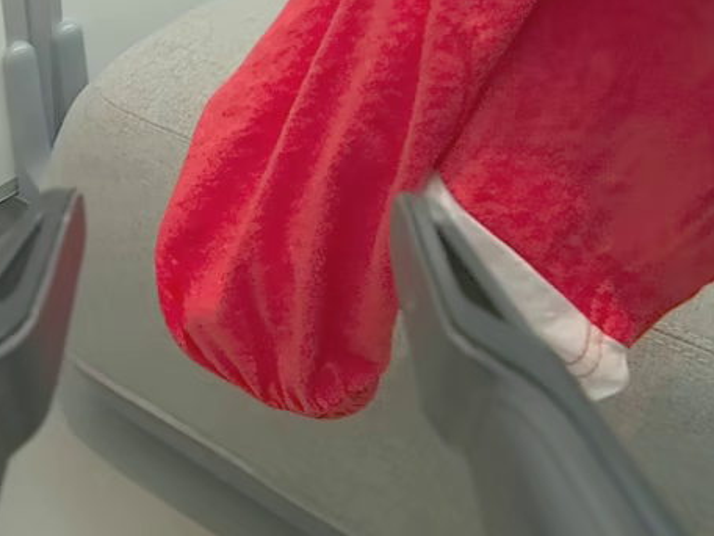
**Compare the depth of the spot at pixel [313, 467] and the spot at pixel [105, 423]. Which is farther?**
When the spot at pixel [313, 467] and the spot at pixel [105, 423] are compared by camera distance, the farther is the spot at pixel [105, 423].

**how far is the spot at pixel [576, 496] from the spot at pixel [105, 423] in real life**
The spot at pixel [576, 496] lies at a distance from the spot at pixel [105, 423] of about 0.652 m.

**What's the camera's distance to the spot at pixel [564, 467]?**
The scene depth at the spot at pixel [564, 467] is 0.077 m.

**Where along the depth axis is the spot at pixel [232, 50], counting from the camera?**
Along the camera's viewing axis, the spot at pixel [232, 50] is 0.499 m out.

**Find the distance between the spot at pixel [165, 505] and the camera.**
The image puts the spot at pixel [165, 505] at a depth of 0.626 m.

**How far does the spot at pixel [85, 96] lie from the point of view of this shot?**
Measured from the camera, the spot at pixel [85, 96] is 0.501 m away.

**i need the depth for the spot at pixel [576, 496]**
Looking through the camera, the spot at pixel [576, 496] is about 0.075 m away.

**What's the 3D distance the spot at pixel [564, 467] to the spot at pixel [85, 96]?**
The direct distance between the spot at pixel [564, 467] and the spot at pixel [85, 96] works out to 0.491 m.

